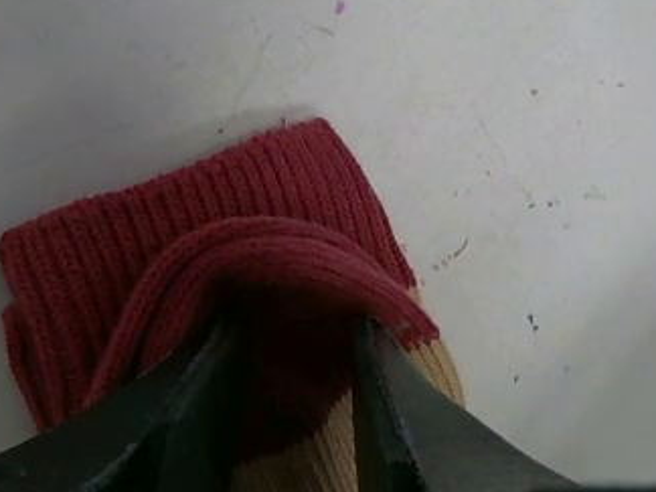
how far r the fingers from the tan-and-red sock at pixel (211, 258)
2.3 cm
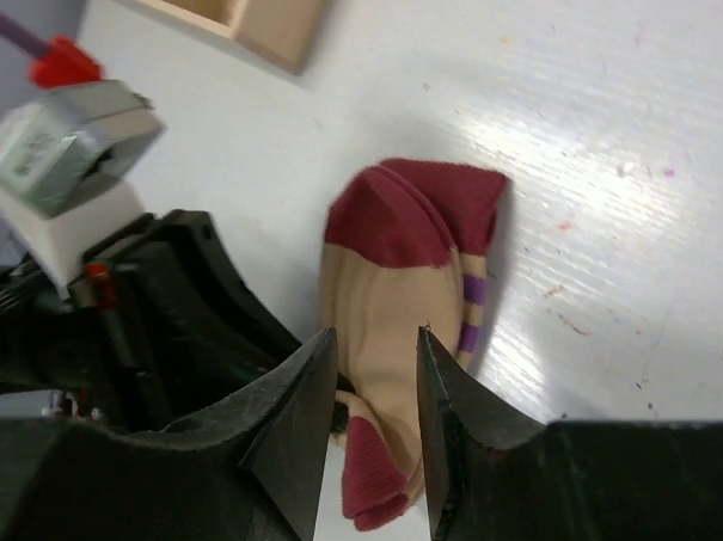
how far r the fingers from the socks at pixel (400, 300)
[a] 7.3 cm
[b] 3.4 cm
a
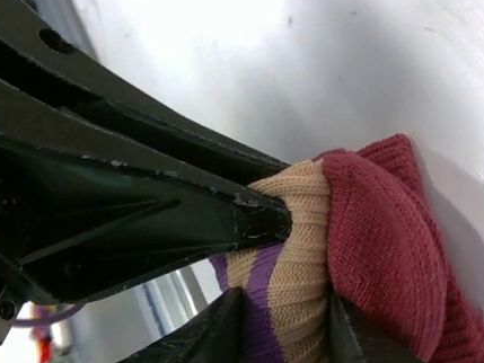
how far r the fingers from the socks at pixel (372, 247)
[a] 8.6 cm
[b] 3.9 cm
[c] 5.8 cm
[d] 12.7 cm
b
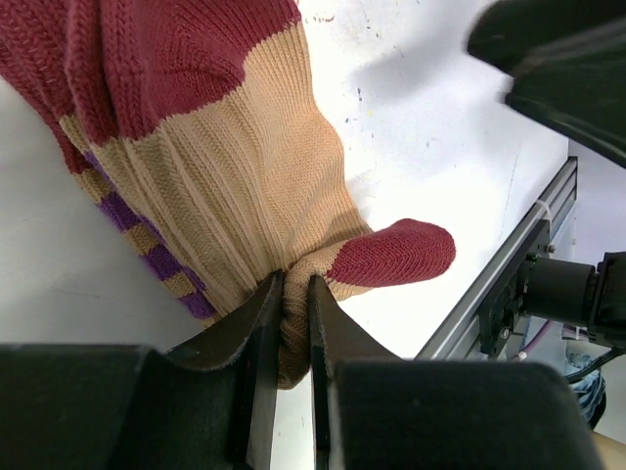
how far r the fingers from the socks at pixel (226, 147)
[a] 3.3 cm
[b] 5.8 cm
b
